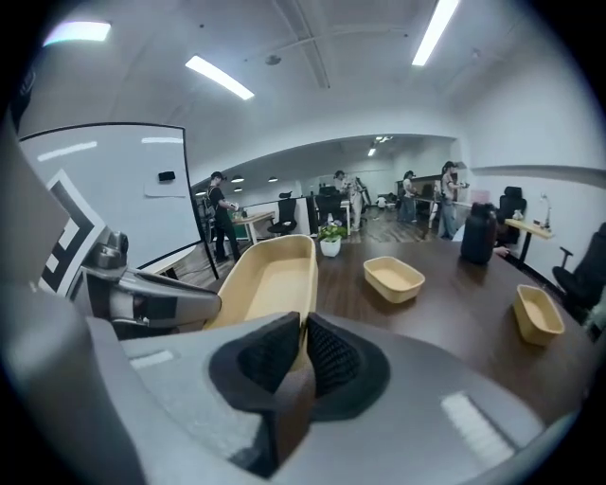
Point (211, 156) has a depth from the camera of 3.2 m.
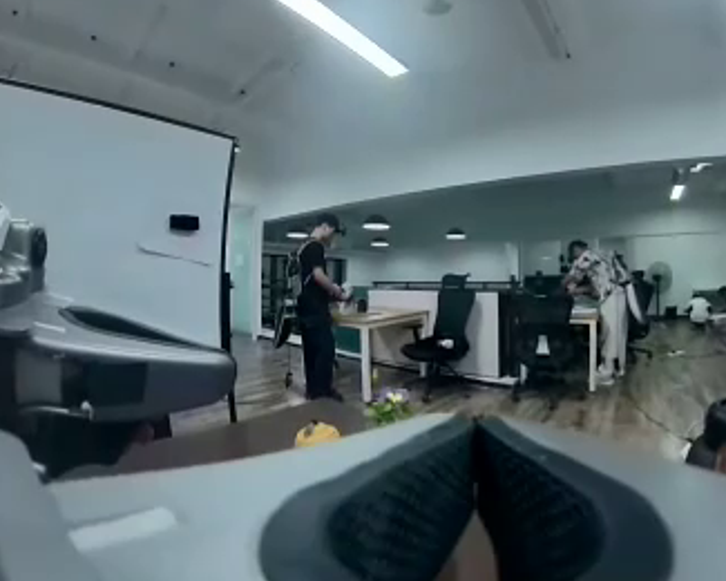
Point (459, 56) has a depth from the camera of 2.9 m.
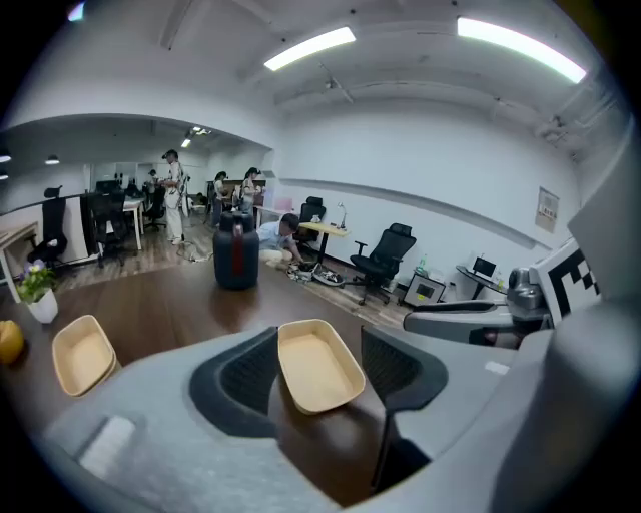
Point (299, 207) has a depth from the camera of 3.1 m.
